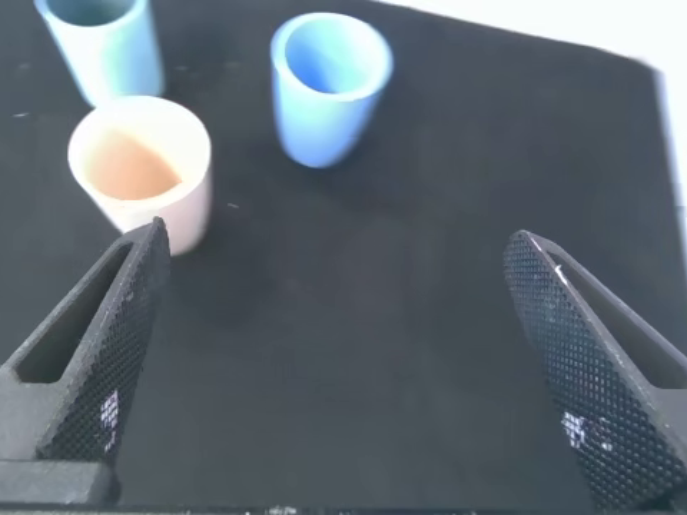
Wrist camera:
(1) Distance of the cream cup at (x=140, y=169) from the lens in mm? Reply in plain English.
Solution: The camera sees the cream cup at (x=140, y=169) at a depth of 319 mm.
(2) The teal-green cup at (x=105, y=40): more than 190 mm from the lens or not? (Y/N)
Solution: Y
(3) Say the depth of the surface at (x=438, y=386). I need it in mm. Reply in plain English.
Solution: The camera sees the surface at (x=438, y=386) at a depth of 349 mm.
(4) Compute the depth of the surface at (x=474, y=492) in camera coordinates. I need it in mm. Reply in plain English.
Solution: Seen from the camera, the surface at (x=474, y=492) lies at a depth of 324 mm.
